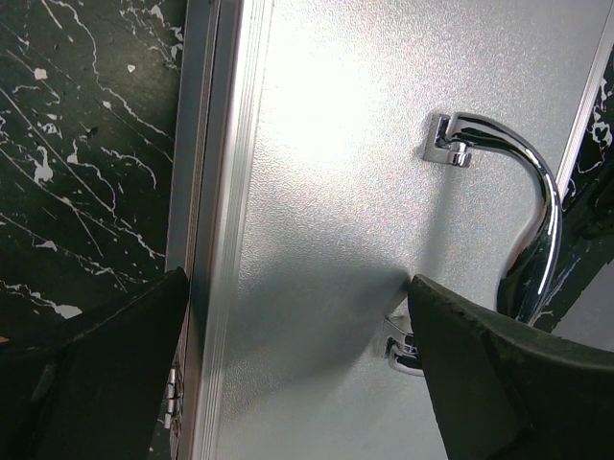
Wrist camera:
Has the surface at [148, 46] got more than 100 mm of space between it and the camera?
Yes

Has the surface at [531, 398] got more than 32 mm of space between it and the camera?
Yes

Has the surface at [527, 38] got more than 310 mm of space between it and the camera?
No

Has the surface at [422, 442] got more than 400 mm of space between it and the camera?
No

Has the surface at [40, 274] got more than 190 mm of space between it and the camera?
Yes

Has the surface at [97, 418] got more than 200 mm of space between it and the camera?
No

